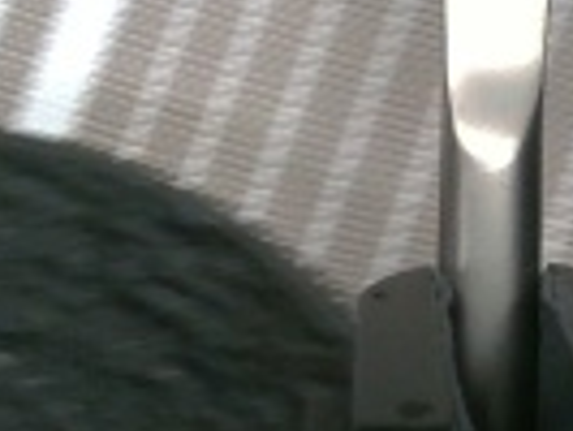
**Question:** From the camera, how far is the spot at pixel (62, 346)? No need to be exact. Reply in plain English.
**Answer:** The depth of the spot at pixel (62, 346) is 15 cm.

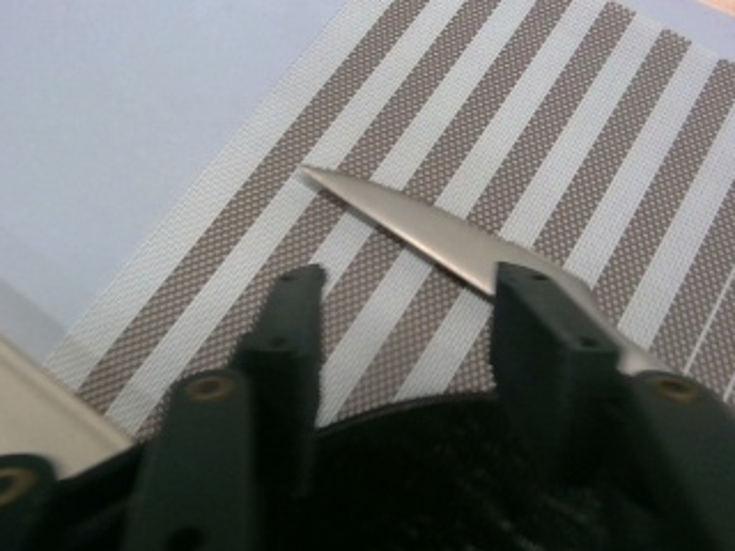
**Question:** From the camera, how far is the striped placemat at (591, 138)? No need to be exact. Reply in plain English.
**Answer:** The depth of the striped placemat at (591, 138) is 17 cm.

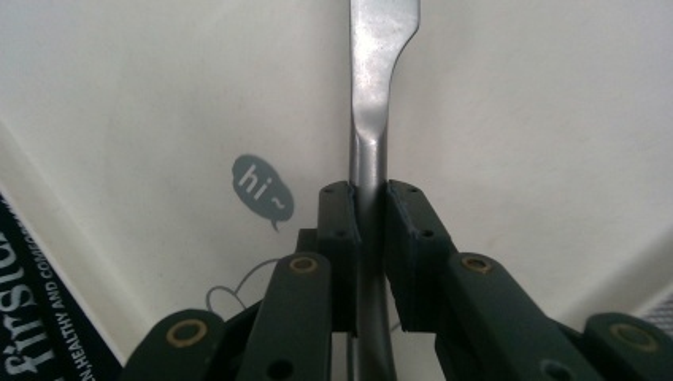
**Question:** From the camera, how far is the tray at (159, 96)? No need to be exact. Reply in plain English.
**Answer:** The depth of the tray at (159, 96) is 15 cm.

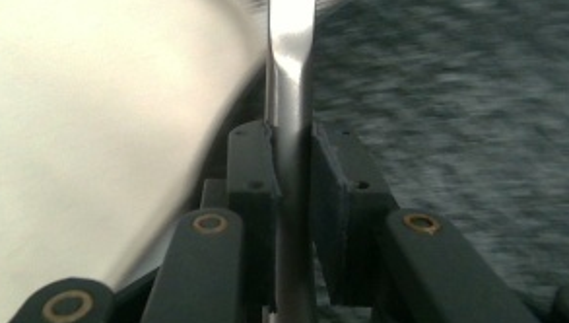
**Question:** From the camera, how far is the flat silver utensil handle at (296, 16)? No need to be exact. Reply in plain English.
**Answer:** The depth of the flat silver utensil handle at (296, 16) is 10 cm.

